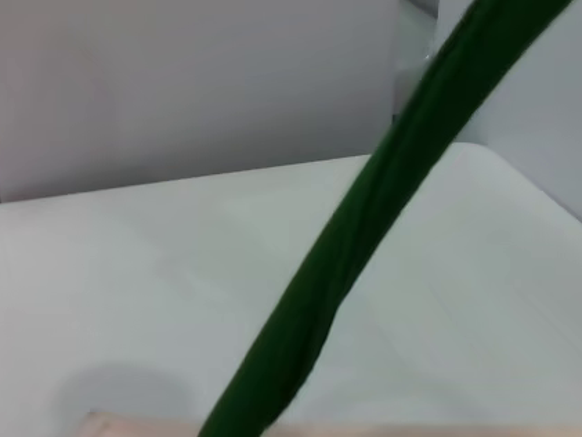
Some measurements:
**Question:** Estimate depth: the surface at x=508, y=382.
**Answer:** approximately 46.8 cm

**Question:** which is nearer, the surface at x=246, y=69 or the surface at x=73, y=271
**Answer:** the surface at x=73, y=271

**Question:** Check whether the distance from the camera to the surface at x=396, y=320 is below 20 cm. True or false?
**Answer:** false

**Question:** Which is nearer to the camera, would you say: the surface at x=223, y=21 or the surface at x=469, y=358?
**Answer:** the surface at x=469, y=358

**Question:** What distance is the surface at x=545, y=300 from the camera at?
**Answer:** approximately 53.4 cm

